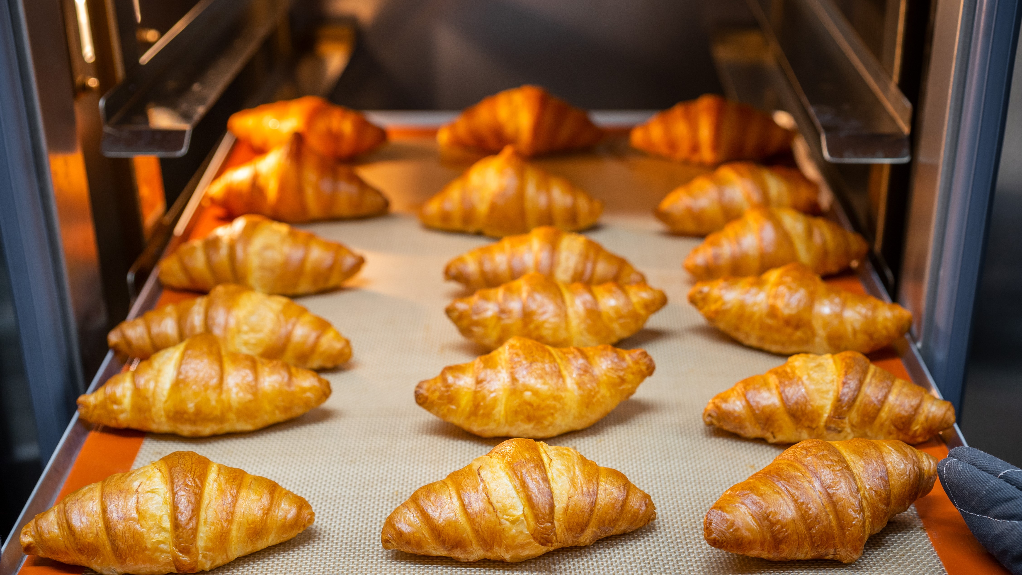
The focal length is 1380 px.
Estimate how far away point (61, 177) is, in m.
0.792
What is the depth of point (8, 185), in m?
0.743
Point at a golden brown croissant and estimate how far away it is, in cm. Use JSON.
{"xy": [168, 519], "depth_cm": 64.2}
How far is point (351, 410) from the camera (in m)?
0.779
